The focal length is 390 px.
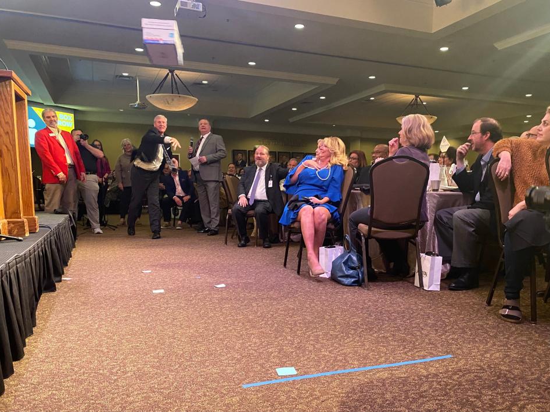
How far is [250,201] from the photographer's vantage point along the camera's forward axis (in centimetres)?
462

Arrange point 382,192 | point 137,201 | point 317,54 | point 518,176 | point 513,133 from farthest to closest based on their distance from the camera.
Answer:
point 513,133, point 317,54, point 137,201, point 382,192, point 518,176

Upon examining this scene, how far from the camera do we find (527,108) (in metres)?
11.5

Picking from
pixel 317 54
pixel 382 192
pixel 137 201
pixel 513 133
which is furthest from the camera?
pixel 513 133

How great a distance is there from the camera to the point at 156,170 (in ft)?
16.7

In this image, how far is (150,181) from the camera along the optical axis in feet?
16.7

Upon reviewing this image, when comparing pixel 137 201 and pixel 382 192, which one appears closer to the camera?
pixel 382 192

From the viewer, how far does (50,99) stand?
947 centimetres

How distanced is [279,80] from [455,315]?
6.64m

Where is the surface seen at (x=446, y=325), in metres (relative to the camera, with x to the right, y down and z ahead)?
(0.86, 0.60, 1.95)

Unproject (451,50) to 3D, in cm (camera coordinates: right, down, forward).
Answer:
(279, -247, 620)

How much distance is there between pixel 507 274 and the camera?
205cm

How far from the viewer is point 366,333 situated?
184 cm

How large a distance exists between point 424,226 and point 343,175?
76 centimetres

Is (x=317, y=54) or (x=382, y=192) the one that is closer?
(x=382, y=192)

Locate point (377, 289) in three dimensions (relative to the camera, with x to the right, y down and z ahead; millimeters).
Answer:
(686, 563, 2628)

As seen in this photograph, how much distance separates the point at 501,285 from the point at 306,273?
140 cm

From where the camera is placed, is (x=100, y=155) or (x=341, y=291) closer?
(x=341, y=291)

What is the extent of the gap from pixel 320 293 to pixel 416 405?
130 centimetres

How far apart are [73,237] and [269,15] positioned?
3.49 m

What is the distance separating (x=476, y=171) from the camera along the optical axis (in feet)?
9.11

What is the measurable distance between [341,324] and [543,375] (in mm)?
846

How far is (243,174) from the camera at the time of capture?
185 inches
